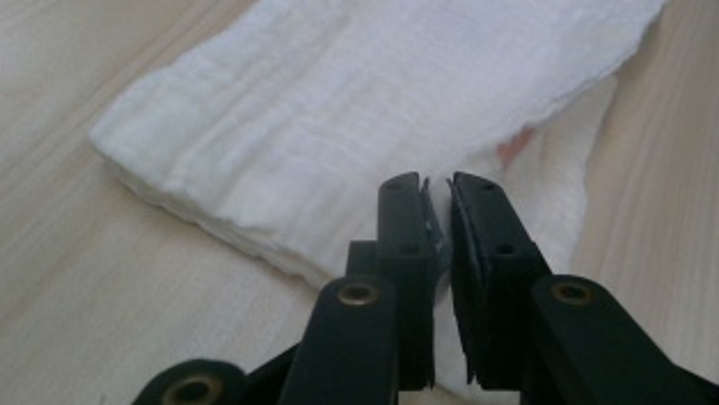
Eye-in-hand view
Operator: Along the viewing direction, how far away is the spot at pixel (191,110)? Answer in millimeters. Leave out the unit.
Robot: 143
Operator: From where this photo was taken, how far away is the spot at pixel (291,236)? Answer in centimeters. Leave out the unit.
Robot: 12.0
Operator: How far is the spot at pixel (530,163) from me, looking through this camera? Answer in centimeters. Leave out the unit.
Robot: 16.2
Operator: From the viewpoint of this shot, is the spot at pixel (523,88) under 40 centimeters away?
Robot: yep
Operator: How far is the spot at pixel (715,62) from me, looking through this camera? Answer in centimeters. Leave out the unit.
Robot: 21.5
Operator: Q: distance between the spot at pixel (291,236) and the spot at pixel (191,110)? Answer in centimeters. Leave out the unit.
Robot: 5.2
